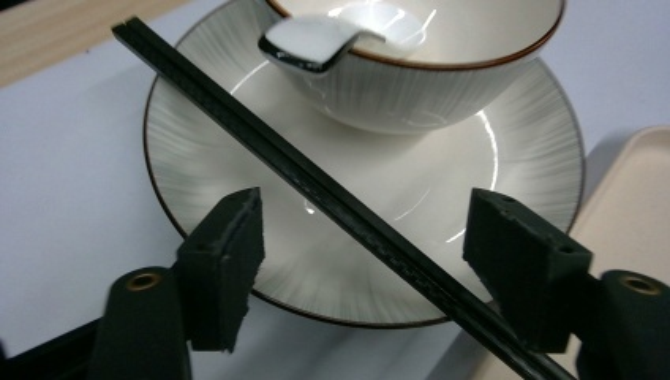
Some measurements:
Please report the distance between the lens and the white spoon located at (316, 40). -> The white spoon located at (316, 40) sits about 8 centimeters away.
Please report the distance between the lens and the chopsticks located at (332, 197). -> The chopsticks located at (332, 197) sits about 11 centimeters away.
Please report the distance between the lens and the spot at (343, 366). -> The spot at (343, 366) sits about 13 centimeters away.
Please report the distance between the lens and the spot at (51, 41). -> The spot at (51, 41) sits about 21 centimeters away.
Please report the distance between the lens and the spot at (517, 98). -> The spot at (517, 98) sits about 17 centimeters away.
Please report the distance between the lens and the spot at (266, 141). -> The spot at (266, 141) sits about 13 centimeters away.
